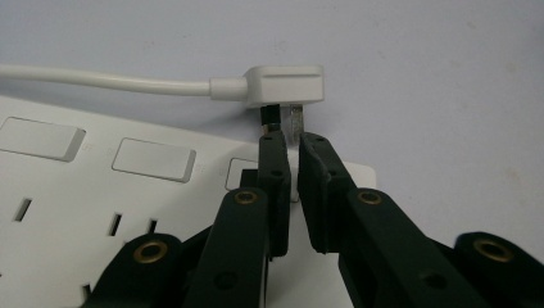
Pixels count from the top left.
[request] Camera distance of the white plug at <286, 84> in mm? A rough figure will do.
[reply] 121 millimeters.
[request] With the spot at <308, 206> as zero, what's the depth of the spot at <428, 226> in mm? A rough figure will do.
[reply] 54 millimeters.
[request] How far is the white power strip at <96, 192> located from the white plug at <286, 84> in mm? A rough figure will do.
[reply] 86 millimeters.
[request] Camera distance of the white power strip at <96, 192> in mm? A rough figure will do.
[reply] 101 millimeters.
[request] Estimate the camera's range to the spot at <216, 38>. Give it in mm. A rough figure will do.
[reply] 168 millimeters.
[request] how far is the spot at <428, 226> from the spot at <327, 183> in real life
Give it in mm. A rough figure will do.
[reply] 96 millimeters.
